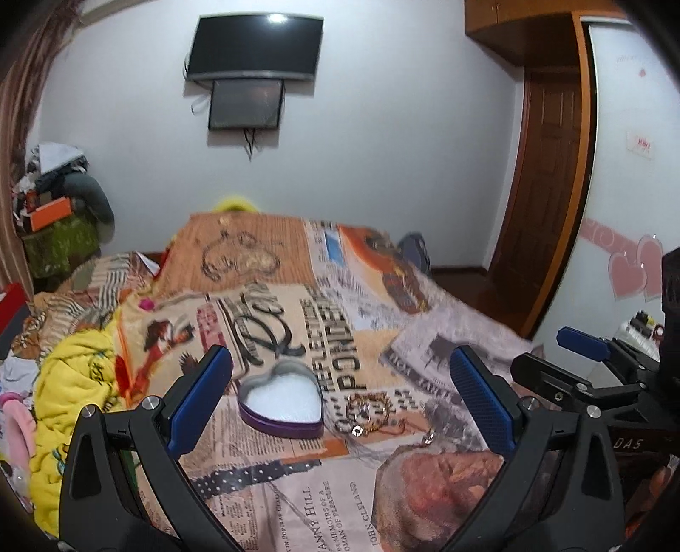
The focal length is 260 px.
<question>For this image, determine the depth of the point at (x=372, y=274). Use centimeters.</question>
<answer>About 76.4 centimeters.</answer>
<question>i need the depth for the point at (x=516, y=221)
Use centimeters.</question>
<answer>About 178.9 centimeters.</answer>
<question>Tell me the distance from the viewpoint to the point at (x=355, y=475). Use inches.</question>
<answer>About 8.4 inches.</answer>
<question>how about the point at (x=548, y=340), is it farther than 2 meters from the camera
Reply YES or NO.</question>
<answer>NO.</answer>
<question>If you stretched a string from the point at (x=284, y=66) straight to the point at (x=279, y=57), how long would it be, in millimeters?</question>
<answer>About 70 millimeters.</answer>
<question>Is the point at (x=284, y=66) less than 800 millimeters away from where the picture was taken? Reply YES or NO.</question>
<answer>NO.</answer>
